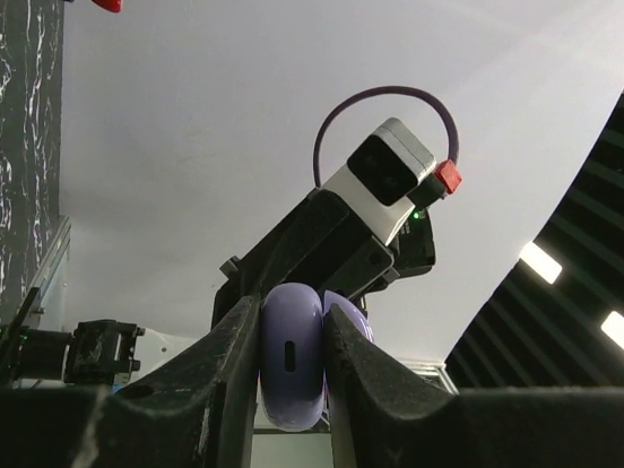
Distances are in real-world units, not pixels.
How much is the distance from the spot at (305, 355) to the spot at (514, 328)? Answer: 257 cm
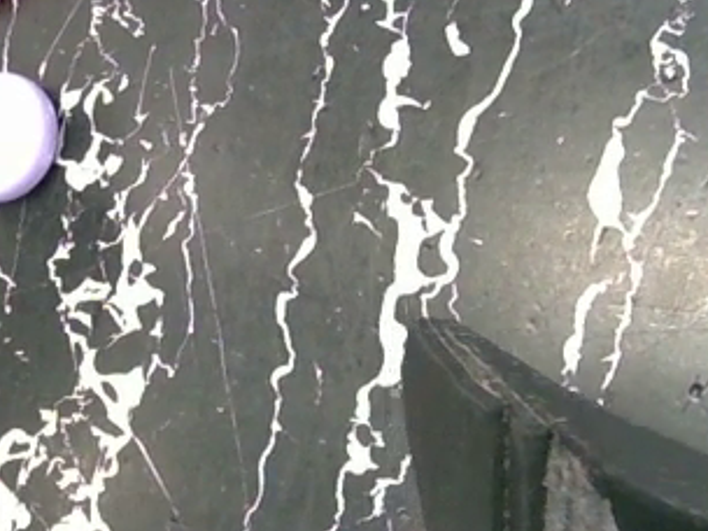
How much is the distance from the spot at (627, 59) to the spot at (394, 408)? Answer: 12 cm
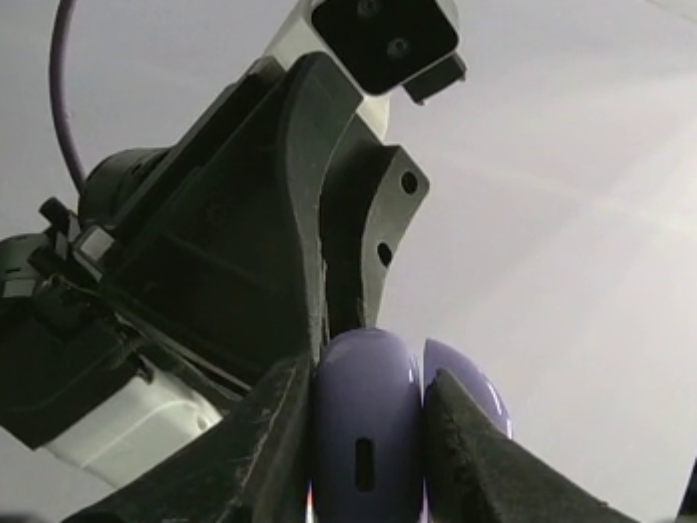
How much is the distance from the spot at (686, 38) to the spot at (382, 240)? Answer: 81 cm
